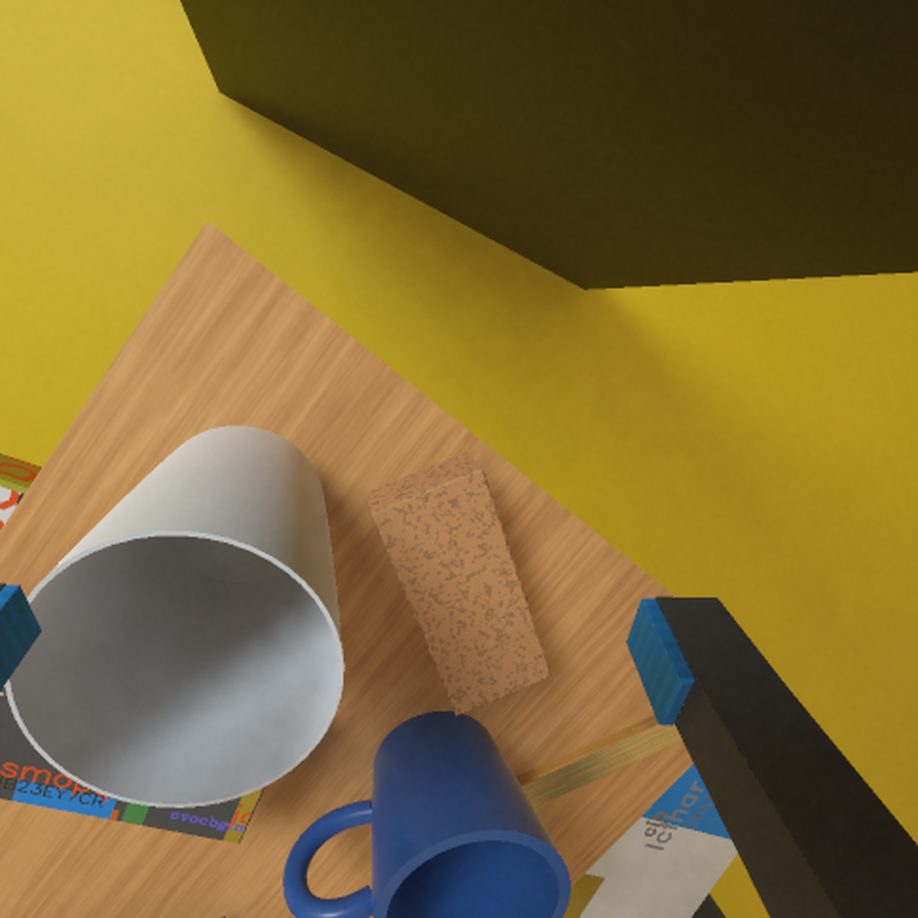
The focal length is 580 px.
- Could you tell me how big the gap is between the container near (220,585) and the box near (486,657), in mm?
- 16mm
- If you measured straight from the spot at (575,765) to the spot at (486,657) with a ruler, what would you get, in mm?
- 101mm
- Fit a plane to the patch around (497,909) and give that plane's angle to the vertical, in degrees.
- 5 deg
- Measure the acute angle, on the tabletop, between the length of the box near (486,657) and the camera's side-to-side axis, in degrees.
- 71 deg
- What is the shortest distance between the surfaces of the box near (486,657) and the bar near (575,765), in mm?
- 71mm
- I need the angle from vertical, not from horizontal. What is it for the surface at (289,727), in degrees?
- 0 deg
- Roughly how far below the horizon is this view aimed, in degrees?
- 70 deg
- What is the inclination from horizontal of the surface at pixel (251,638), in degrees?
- 89 deg
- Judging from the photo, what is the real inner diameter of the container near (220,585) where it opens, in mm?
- 66mm
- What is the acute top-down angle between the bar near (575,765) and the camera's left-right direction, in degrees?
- 21 deg
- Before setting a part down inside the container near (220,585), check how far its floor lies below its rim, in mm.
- 110mm
